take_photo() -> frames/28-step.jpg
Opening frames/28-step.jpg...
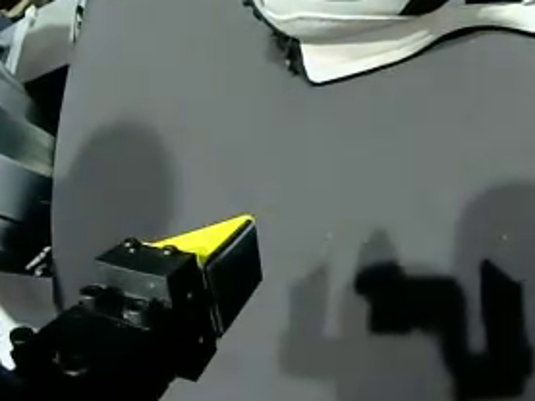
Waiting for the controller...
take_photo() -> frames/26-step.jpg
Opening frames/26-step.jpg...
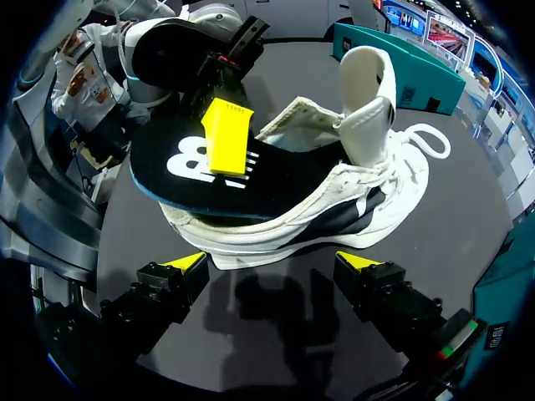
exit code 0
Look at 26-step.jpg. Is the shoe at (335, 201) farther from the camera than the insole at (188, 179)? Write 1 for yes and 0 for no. 1
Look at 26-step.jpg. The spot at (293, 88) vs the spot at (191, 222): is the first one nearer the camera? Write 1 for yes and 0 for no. 0
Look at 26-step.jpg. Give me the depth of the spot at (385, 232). 15.5 centimeters from the camera.
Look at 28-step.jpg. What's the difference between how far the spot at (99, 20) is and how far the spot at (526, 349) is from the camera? About 19.0 centimeters.
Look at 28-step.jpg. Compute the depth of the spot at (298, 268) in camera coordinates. About 24.4 centimeters from the camera.
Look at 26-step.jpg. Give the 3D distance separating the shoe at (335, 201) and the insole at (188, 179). The distance is about 8.1 centimeters.
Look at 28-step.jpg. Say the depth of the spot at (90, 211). 32.1 centimeters from the camera.
